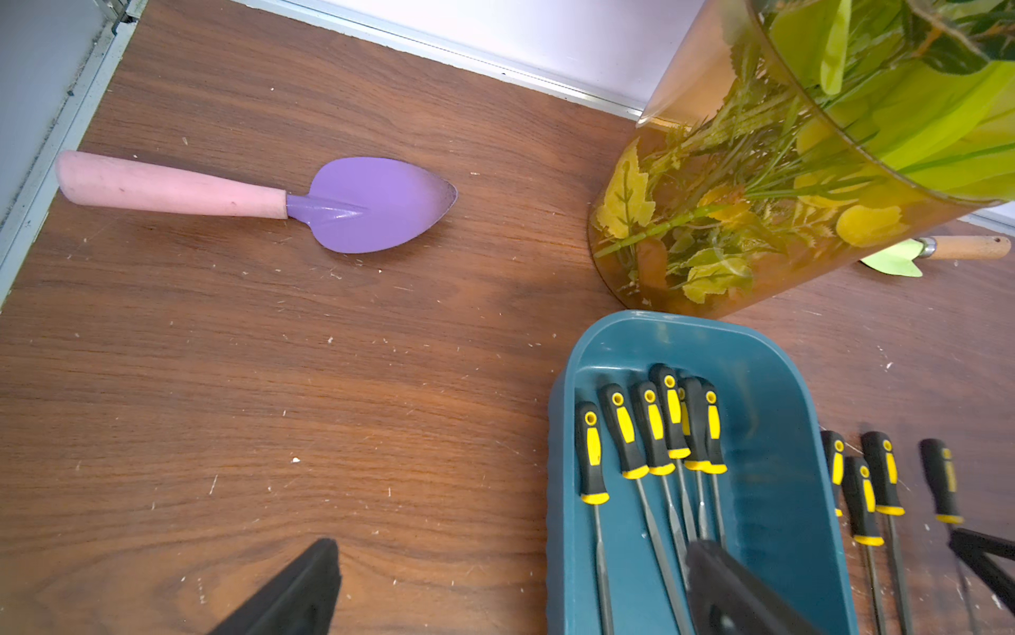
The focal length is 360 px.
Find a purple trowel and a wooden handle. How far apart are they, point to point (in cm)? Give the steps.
Purple trowel: pixel (371, 203), depth: about 26.1 cm
Wooden handle: pixel (103, 181), depth: about 20.2 cm
Difference in the image plane: about 13.0 cm
Depth difference = 26.1 - 20.2 = 5.9 cm
Distance = sqrt(difference in the image plane^2 + depth difference^2) = sqrt(13.0^2 + 5.9^2) = 14.3 cm
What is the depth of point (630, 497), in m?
0.250
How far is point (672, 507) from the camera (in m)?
0.252
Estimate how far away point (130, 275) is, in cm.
21.9
